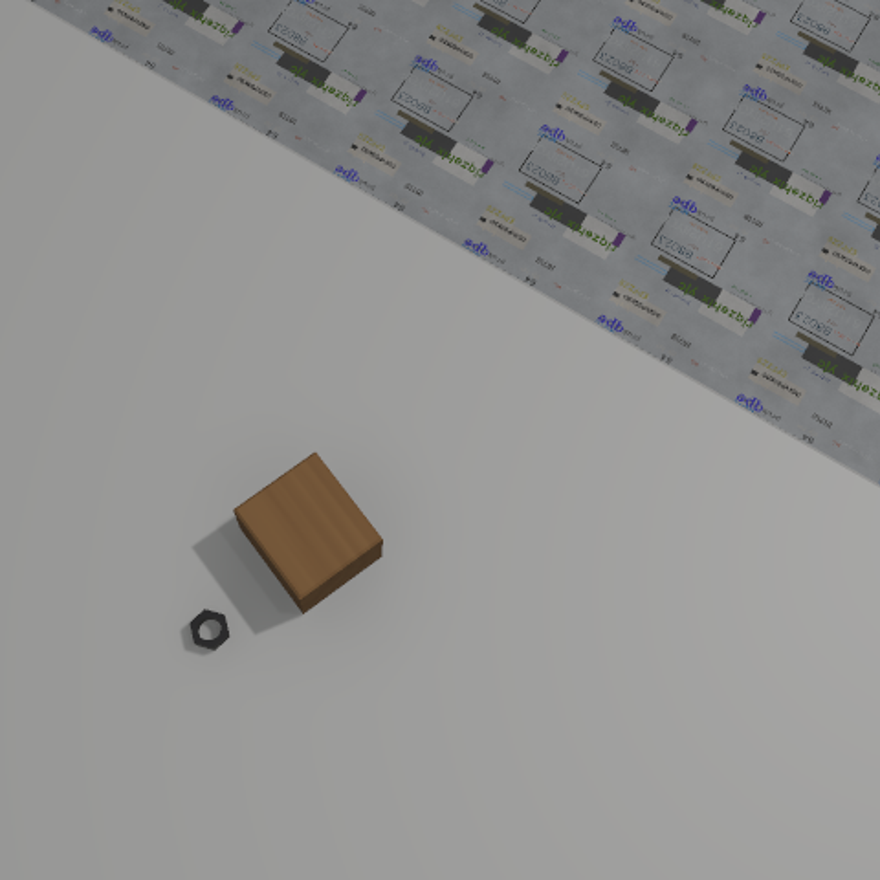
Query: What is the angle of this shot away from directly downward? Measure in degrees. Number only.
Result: 18
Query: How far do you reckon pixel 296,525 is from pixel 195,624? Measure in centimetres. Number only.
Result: 5
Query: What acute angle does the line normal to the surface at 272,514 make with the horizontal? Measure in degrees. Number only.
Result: 90
